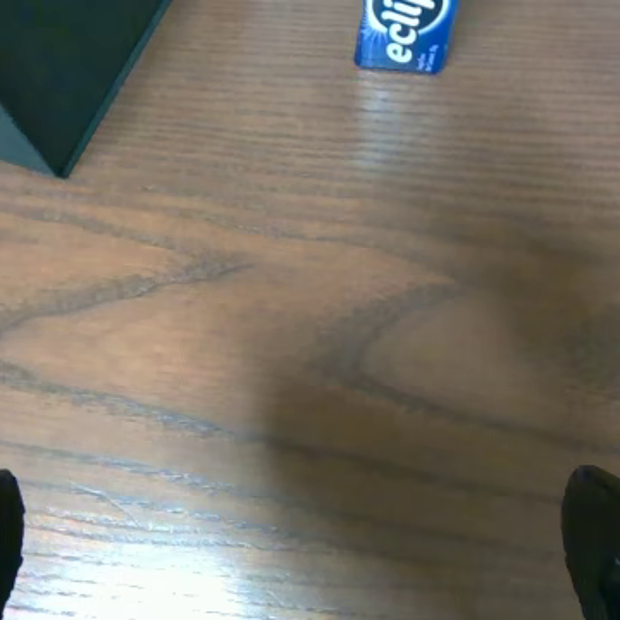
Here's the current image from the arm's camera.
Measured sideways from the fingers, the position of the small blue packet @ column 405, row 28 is 5 cm right.
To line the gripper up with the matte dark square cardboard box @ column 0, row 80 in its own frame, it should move 10 cm left and 6 cm up.
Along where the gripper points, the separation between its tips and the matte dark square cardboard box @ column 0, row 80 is 13 cm.
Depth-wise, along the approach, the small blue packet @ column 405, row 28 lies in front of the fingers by 18 cm.
